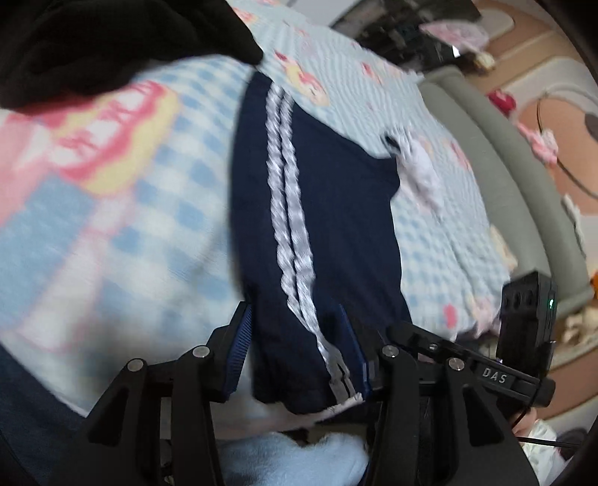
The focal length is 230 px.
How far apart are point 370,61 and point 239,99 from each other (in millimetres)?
1006

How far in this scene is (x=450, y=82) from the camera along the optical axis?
921mm

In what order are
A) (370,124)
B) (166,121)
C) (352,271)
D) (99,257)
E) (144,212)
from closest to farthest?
(99,257) < (144,212) < (166,121) < (352,271) < (370,124)

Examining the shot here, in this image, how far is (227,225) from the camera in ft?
0.430

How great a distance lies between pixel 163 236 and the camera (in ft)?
0.323

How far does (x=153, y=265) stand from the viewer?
89 millimetres

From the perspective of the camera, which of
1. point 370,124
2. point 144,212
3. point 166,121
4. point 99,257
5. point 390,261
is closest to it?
point 99,257

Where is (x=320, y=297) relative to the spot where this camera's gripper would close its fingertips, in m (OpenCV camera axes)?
(0.017, -0.004, 0.014)

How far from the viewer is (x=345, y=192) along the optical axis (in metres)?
0.213

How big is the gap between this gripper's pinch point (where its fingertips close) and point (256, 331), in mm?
27

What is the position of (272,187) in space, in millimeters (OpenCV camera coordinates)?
(-15, -42, 154)

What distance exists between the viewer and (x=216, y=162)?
13.8 centimetres

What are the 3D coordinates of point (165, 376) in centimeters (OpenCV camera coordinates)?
(-4.4, 4.4, 6.1)

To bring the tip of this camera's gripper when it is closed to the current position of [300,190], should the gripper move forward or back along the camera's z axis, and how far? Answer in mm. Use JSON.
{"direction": "forward", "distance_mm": 43}

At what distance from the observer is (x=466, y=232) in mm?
446

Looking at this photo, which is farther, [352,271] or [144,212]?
[352,271]

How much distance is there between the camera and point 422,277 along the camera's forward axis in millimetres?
264

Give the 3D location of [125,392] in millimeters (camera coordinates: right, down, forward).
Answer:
(-55, 46, 48)

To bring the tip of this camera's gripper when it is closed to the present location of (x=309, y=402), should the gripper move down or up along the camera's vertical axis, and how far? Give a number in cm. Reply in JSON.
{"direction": "down", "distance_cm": 4.7}

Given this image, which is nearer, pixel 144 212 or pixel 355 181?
pixel 144 212

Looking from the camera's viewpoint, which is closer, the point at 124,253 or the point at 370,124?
the point at 124,253

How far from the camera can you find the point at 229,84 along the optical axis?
6.97 inches

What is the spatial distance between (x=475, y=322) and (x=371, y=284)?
354 millimetres

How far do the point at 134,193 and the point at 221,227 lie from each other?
54 mm

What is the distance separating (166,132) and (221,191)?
0.055 meters

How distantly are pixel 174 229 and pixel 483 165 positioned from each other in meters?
1.149

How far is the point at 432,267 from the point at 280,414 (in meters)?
0.284
